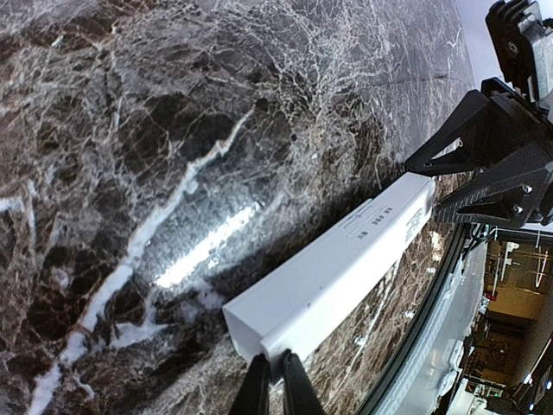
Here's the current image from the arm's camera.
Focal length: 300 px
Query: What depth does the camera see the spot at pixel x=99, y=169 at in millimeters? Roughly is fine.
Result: About 72mm
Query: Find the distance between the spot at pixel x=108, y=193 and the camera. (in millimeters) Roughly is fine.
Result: About 74mm
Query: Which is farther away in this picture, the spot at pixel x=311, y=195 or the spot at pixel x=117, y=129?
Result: The spot at pixel x=311, y=195
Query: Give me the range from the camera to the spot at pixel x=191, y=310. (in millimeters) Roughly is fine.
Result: About 96mm
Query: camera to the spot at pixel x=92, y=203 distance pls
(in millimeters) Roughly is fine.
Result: About 72mm
